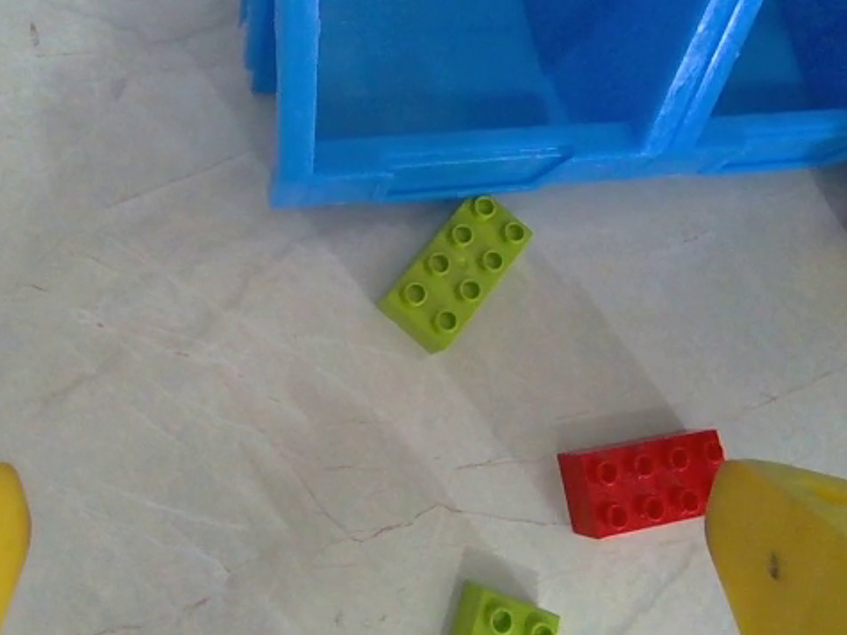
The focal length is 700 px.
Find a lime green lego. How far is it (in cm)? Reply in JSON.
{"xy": [447, 283], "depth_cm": 27.7}
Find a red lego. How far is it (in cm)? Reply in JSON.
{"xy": [625, 488], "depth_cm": 27.0}
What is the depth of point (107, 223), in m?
0.275
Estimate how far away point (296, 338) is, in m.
0.278
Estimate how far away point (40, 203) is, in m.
0.271
